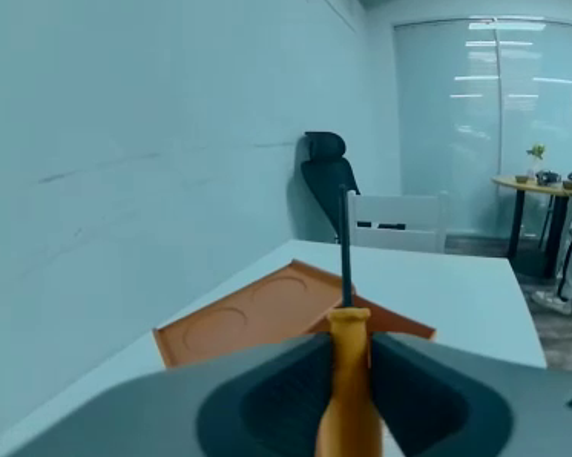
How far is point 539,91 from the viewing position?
116.4 centimetres

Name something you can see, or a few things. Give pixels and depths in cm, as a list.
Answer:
- box [255, 318]: 29.9 cm
- handle [350, 413]: 8.6 cm

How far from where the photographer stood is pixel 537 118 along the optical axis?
4.143ft

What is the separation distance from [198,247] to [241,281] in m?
0.294

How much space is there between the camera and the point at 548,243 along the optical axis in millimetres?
1154

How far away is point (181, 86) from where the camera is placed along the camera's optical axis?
64.8cm

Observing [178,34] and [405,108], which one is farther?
[405,108]

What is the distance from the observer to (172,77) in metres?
0.618

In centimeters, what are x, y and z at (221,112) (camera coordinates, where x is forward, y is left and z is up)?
(77.9, 23.9, 39.8)

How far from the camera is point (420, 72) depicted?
1791 millimetres

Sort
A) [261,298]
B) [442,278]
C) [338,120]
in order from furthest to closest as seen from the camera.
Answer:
[338,120]
[442,278]
[261,298]

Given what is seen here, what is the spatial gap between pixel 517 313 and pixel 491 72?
2.589 m

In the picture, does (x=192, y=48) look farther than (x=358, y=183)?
No

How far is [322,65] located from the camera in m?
1.269

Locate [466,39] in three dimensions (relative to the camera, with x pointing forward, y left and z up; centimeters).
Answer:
(141.0, -164.8, 192.7)

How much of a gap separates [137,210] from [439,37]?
110.24 inches

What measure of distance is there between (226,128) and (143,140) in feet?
0.986

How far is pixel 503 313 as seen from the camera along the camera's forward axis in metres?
0.248
